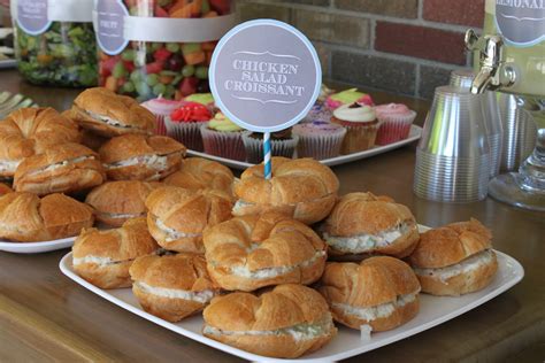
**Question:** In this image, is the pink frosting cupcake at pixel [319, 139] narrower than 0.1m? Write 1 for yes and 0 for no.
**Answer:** 1

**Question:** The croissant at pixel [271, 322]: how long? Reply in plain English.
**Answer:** I'd guess 0.12m.

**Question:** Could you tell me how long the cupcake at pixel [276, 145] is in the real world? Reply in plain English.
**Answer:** Looks like 0.07m.

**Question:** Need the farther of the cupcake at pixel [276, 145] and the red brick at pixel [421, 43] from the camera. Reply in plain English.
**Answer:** My answer is the red brick.

